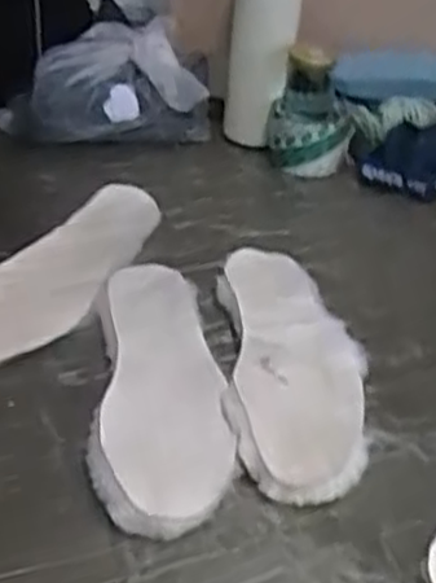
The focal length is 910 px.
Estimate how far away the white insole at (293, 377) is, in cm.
69.4
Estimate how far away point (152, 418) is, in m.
0.64
